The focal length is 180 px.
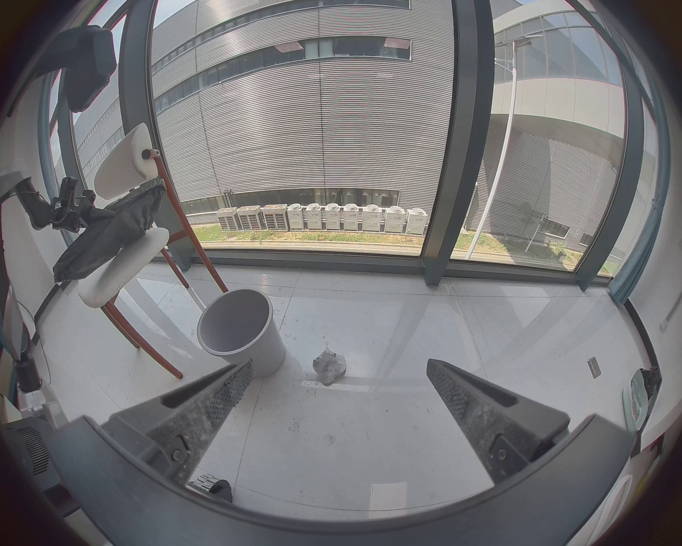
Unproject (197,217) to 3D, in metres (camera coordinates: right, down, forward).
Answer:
(-0.867, -0.348, 0.931)

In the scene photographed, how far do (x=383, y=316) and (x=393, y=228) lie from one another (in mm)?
428

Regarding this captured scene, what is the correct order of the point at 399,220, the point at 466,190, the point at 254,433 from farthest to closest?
the point at 399,220
the point at 466,190
the point at 254,433

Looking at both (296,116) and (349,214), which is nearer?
(296,116)

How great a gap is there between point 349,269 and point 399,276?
261mm

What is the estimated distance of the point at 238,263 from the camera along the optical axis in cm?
100.2

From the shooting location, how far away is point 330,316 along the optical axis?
0.750 m

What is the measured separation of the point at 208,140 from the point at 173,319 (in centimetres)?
89.1

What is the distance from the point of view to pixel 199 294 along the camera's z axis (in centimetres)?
83.6

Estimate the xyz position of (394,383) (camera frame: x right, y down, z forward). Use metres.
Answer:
(0.182, 0.358, 0.538)

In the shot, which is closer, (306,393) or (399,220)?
(306,393)

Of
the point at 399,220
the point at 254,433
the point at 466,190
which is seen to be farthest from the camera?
the point at 399,220

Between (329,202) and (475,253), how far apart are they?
853 mm

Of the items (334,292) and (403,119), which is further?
(334,292)

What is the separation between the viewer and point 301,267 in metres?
0.976

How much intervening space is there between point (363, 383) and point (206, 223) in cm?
118.1

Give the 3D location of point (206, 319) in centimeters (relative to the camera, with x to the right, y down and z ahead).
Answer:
(-39.1, 13.2, 46.3)

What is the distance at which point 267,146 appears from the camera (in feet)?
2.214

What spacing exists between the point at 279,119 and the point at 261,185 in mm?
310

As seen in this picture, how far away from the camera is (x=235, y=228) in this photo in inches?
37.87

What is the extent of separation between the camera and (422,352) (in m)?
0.613

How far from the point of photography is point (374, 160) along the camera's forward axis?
682 mm

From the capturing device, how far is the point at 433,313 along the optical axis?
746mm
